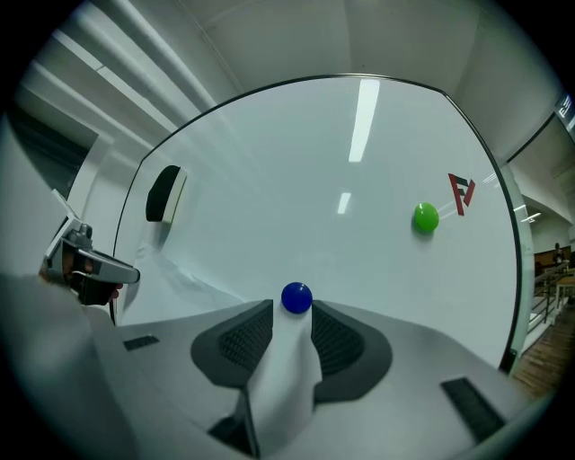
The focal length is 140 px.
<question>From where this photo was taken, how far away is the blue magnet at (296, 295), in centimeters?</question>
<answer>12.0 centimeters</answer>
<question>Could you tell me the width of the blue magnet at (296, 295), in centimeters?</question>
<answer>2.8 centimeters</answer>
